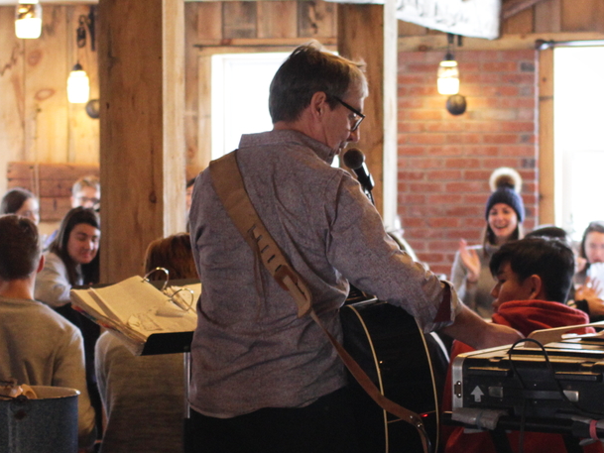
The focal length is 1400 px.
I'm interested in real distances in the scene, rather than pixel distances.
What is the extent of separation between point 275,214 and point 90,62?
24.4 ft

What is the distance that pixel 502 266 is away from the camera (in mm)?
3806

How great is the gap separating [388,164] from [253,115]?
2.67 metres

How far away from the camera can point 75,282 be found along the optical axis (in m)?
5.66

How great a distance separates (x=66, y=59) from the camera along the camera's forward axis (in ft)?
33.0

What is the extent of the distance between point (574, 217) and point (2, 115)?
4260mm

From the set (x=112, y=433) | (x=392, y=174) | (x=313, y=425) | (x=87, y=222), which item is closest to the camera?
(x=313, y=425)

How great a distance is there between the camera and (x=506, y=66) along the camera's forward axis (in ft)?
33.9

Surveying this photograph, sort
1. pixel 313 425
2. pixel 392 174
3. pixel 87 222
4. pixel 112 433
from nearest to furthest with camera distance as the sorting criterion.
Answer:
1. pixel 313 425
2. pixel 112 433
3. pixel 87 222
4. pixel 392 174

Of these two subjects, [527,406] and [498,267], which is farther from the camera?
[498,267]

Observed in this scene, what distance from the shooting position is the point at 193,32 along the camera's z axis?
1010 cm

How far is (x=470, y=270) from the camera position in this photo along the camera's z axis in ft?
24.9

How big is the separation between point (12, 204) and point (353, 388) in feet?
14.3

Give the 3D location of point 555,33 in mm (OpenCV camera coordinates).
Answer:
(1847, -1407, 10244)

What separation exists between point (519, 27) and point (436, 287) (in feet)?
26.1

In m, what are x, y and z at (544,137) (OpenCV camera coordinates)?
(1.79, -0.66, 10.36)

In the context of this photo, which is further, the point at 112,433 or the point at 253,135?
the point at 112,433

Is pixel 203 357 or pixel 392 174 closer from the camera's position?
pixel 203 357

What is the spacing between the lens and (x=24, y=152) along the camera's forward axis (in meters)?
10.1

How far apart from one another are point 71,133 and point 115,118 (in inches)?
217

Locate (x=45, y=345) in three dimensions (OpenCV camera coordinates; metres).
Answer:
(-0.70, 0.32, 3.78)

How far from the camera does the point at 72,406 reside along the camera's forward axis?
9.84 ft

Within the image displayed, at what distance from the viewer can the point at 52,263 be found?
550 cm
